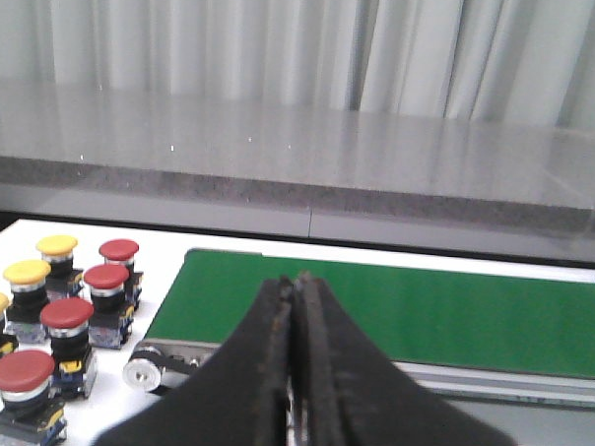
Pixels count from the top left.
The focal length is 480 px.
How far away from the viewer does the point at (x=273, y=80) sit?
Roughly 47.9 in.
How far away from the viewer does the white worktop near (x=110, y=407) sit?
Roughly 15.7 in.
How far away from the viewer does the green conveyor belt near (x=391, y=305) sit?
Roughly 17.3 in.
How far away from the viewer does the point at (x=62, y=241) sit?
Roughly 19.2 in.
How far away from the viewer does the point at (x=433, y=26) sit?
Roughly 44.5 in.
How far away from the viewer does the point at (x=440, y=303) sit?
Roughly 17.7 in.
